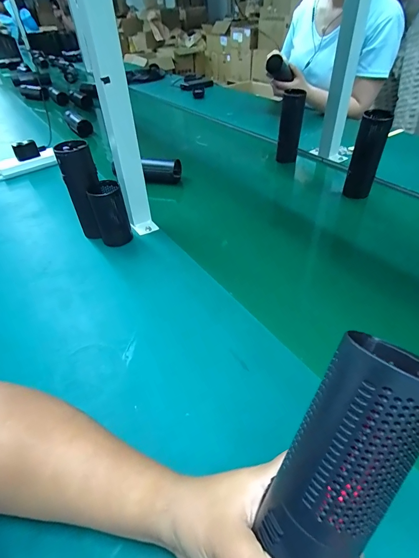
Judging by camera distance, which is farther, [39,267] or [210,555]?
[39,267]

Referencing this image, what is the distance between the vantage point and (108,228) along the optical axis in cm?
56.8

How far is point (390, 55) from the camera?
98.3cm

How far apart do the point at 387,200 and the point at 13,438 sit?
0.724 metres

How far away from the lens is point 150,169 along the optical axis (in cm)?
74.0

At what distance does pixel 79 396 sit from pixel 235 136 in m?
1.054

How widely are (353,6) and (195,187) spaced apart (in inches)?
18.87

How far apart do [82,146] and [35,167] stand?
42.4 cm

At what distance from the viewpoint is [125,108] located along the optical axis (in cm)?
50.4

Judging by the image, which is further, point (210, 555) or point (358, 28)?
point (358, 28)

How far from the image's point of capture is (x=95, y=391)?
0.371 m

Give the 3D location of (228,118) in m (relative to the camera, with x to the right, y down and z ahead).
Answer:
(0.070, -0.591, 1.197)

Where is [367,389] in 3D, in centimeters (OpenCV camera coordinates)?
(7.4, 5.2, 15.2)

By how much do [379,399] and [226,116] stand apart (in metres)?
1.252

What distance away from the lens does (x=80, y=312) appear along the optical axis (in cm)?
46.3

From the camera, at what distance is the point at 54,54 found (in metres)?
2.262

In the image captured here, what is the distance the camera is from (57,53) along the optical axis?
2.275 metres

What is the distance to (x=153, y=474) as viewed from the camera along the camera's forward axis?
251mm

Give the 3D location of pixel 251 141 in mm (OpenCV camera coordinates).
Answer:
(151, -495, 1170)

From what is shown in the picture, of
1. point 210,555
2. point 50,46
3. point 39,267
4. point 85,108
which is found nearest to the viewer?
point 210,555

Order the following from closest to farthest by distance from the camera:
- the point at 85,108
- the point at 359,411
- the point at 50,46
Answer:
1. the point at 359,411
2. the point at 85,108
3. the point at 50,46

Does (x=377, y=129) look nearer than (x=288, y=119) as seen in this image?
Yes

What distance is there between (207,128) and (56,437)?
1216 millimetres
